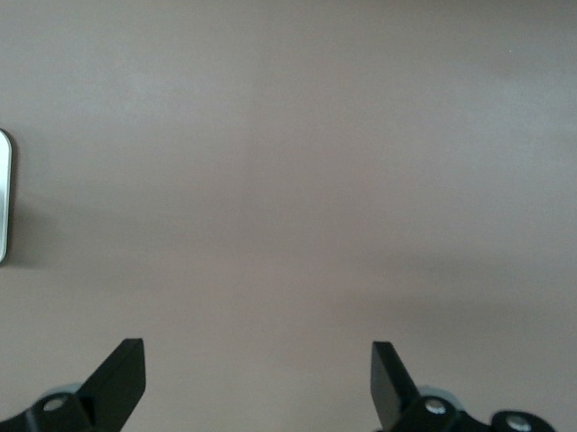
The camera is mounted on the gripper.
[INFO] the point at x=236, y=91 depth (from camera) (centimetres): 54.9
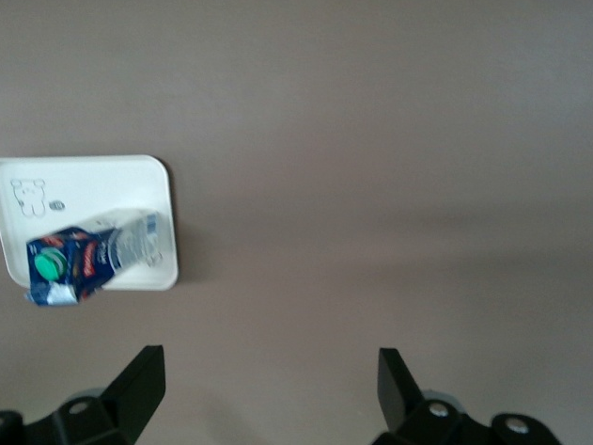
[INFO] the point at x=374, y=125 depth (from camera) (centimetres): 52.5
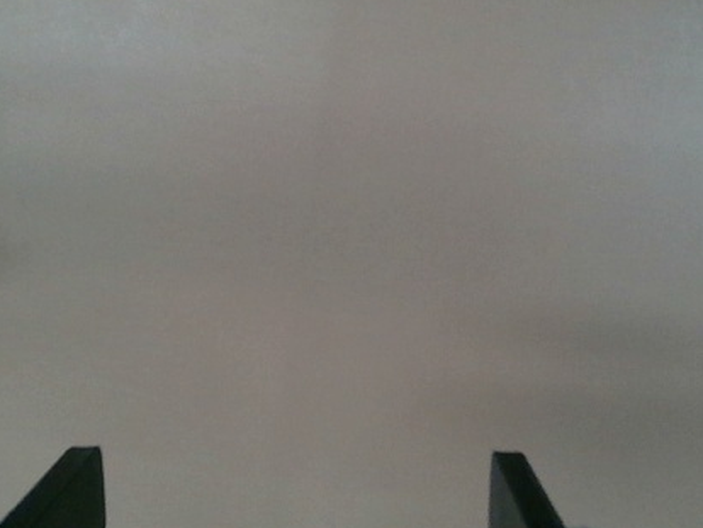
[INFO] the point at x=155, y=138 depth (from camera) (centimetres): 57.5
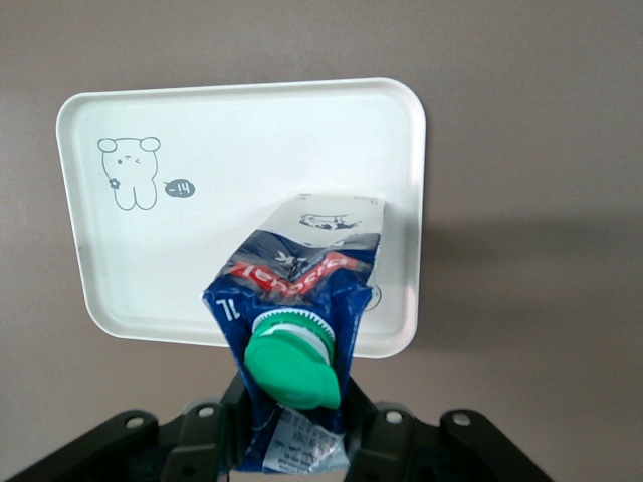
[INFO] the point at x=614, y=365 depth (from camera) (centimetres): 30.1
